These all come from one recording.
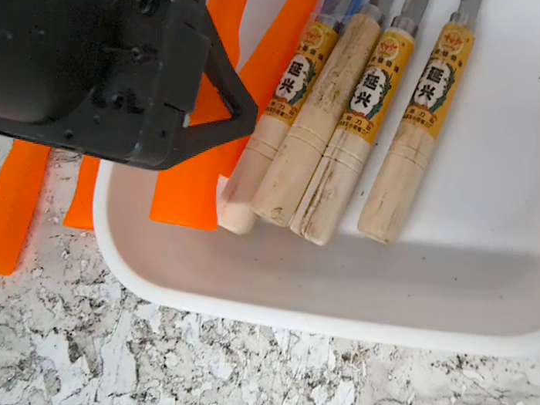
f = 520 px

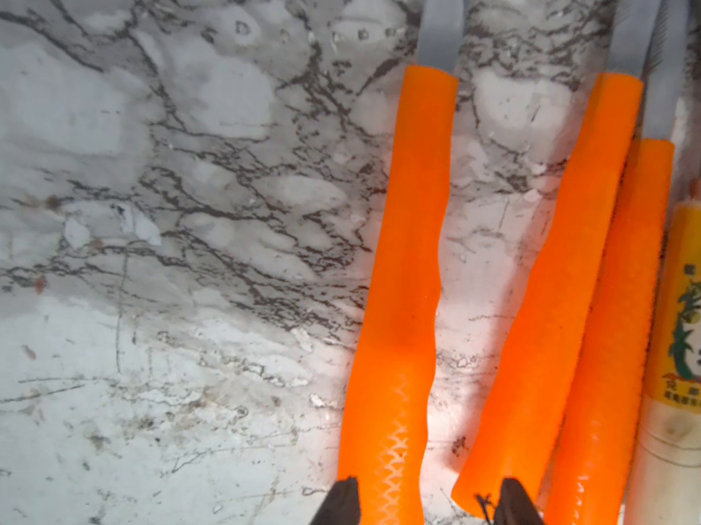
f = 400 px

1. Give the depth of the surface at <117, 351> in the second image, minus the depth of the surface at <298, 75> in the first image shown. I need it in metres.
-0.165 m
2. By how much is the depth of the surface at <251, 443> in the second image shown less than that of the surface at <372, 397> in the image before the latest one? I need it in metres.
0.135 m
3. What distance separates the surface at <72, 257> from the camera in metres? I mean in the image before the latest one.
0.364 m
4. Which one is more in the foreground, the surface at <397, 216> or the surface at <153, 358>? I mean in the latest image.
the surface at <397, 216>
